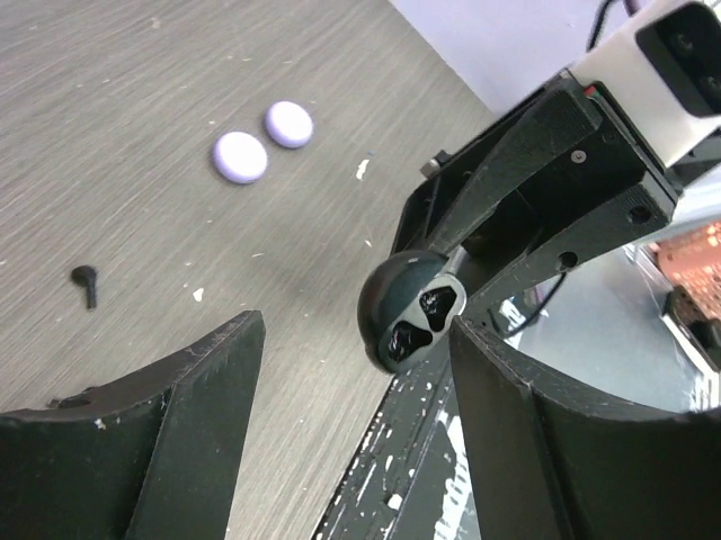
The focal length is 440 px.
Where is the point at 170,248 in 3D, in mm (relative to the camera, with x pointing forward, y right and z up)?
(362, -156, 19)

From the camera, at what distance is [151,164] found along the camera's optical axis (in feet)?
1.23

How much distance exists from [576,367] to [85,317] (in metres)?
0.56

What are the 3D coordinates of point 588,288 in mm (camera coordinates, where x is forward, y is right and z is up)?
(656, 341, -25)

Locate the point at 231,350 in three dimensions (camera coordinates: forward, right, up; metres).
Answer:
(0.112, -0.033, -0.020)

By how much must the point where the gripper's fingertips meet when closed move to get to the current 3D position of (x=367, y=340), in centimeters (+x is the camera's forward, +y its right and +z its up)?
(1.4, 0.5, -0.8)

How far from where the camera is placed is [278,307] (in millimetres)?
395

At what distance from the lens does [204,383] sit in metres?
0.09

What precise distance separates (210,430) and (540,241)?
0.15 m

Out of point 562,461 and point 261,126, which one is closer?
point 562,461

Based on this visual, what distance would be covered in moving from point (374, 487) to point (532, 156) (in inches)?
12.65

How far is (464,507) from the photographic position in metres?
0.43

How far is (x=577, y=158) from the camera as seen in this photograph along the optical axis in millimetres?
186

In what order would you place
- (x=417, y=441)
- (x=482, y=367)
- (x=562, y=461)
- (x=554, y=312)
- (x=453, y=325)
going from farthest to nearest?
(x=554, y=312)
(x=417, y=441)
(x=453, y=325)
(x=482, y=367)
(x=562, y=461)

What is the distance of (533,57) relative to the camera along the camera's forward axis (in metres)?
0.63

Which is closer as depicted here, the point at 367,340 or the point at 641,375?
the point at 367,340

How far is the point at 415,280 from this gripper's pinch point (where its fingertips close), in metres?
0.03

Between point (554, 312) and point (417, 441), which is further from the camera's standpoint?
point (554, 312)

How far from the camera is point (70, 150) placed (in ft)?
1.13

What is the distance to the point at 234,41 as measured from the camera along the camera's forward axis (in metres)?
0.46

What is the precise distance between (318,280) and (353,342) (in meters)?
0.07

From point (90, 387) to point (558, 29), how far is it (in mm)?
677

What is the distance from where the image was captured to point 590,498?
0.06 m

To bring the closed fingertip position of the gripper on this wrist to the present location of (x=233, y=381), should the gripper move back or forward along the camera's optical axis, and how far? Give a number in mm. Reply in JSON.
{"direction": "back", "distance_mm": 35}

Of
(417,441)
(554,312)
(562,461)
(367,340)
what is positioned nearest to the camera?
(562,461)

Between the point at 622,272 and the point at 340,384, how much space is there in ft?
1.85

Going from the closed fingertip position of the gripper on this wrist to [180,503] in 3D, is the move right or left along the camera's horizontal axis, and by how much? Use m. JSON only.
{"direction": "left", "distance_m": 0.031}
